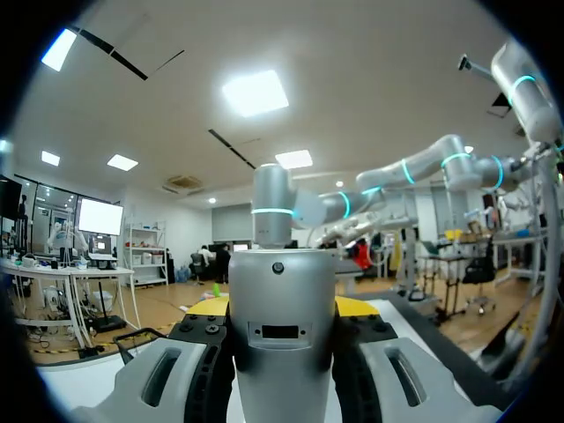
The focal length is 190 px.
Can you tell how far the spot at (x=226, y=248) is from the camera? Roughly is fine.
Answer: 5.5 m.
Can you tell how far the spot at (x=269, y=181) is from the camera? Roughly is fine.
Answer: 0.4 m.
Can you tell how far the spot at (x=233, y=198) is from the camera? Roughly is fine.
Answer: 5.3 m.
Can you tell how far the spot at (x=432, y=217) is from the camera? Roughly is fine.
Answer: 4.2 m.
